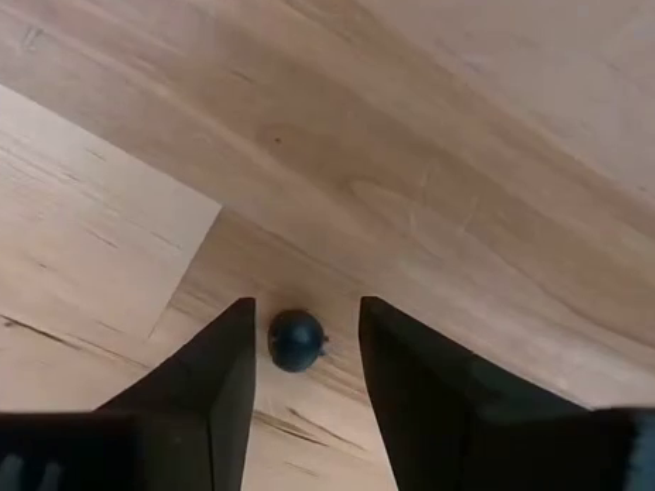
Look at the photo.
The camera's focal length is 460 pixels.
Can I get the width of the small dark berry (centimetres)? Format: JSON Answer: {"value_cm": 1.5}
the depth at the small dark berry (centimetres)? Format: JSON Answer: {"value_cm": 11.5}
